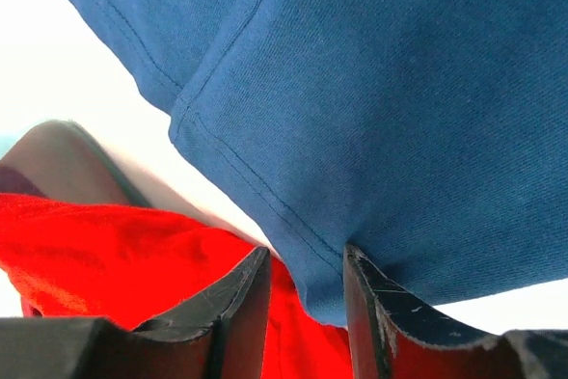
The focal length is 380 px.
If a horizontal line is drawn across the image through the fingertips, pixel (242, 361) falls below it.
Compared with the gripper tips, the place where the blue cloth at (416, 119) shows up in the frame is higher.
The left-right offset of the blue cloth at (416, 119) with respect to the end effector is 1.1in to the right.
